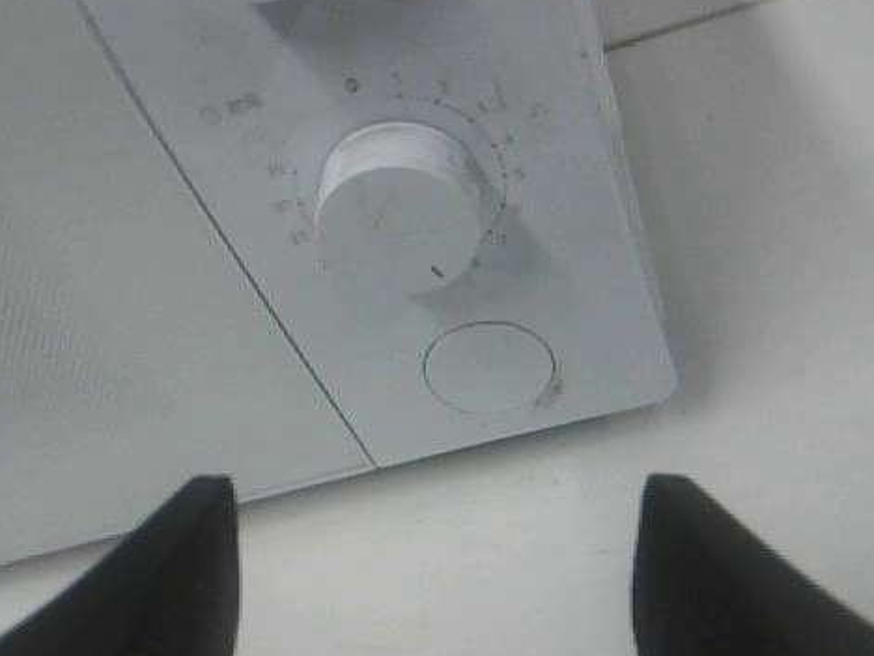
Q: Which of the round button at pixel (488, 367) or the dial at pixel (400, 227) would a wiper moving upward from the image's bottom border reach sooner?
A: the round button
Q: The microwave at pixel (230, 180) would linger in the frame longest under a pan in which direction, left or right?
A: left
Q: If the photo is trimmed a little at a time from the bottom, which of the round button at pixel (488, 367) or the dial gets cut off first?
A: the round button
